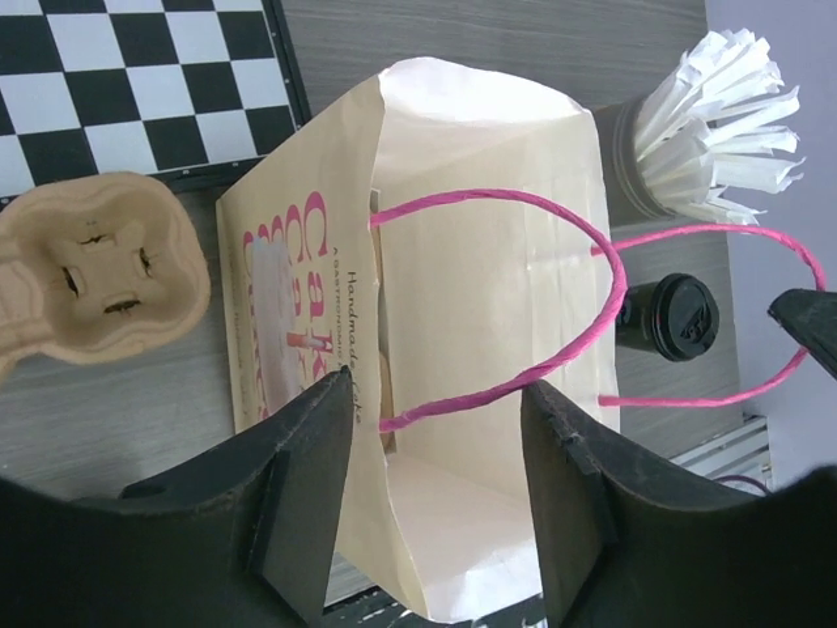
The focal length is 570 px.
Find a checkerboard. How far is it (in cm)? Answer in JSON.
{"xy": [54, 90], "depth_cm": 35.9}
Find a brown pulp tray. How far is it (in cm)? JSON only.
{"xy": [72, 284], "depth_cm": 35.4}
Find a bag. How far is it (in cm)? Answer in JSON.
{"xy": [480, 275], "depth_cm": 35.2}
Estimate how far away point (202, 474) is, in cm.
8.1
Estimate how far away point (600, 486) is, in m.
0.078
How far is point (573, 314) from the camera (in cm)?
29.6
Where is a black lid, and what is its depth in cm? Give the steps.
Location: (685, 321)
Edge pixels: (685, 275), (685, 360)
Apparent size = 360 - 275 = 85 px
Actual size ≈ 8.4 cm
Distance from the camera = focal length * actual size / apparent size = 570 * 8.4 / 85 = 56.3 cm
